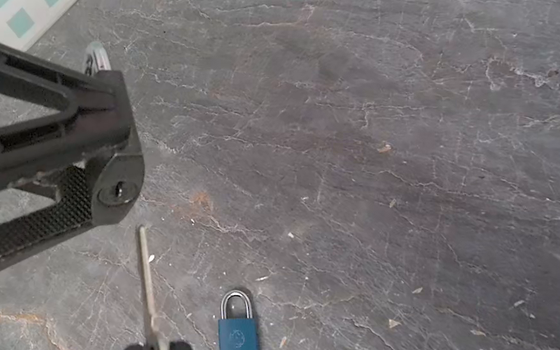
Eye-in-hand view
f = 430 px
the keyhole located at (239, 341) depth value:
28.9 centimeters
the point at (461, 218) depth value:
31.9 centimeters
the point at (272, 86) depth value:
38.1 centimeters
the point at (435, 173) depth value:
33.3 centimeters
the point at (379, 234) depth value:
31.9 centimeters
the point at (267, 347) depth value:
29.6 centimeters
